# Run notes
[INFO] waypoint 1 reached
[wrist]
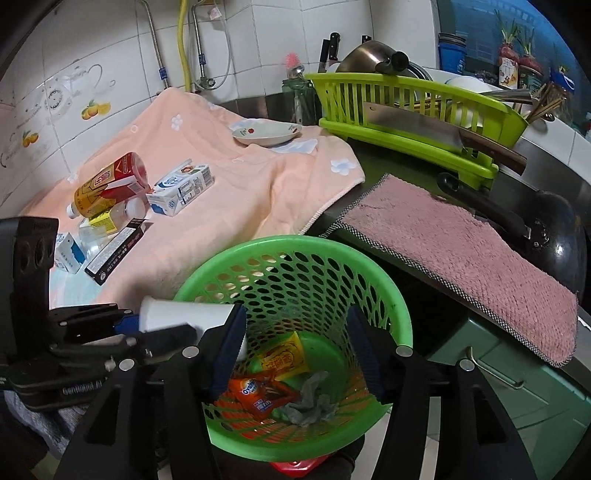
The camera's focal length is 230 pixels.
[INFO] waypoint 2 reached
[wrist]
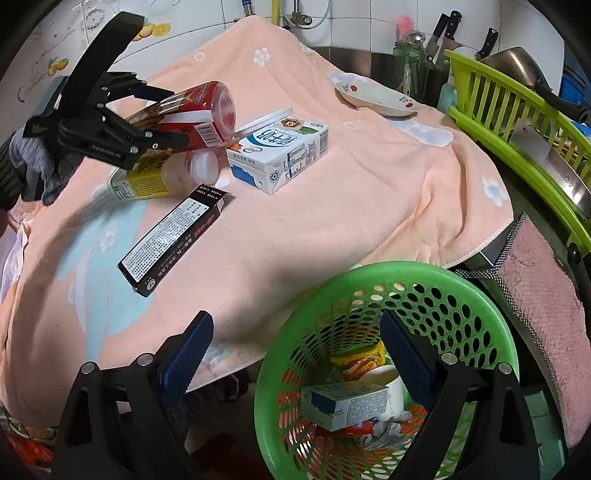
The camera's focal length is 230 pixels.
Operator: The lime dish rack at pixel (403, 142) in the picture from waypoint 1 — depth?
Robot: Looks like 338 millimetres.
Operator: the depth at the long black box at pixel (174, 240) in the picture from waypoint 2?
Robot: Depth: 179 millimetres.
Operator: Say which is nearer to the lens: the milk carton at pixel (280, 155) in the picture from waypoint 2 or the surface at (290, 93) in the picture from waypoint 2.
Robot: I'd say the milk carton at pixel (280, 155) in the picture from waypoint 2.
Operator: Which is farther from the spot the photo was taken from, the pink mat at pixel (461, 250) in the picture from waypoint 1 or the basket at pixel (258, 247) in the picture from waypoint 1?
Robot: That's the basket.
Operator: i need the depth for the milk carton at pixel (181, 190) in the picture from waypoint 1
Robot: That's 317 millimetres.
